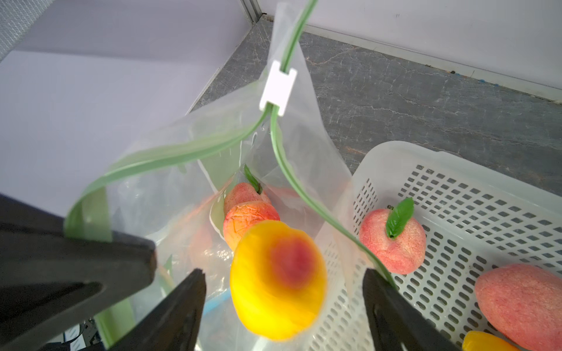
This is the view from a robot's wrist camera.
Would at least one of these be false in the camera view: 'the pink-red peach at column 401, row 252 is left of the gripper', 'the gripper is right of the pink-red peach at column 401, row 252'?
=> yes
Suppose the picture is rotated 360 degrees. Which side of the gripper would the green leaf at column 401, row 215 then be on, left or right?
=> right
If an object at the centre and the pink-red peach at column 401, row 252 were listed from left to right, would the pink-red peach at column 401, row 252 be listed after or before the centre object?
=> after
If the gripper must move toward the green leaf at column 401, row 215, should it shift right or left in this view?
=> right
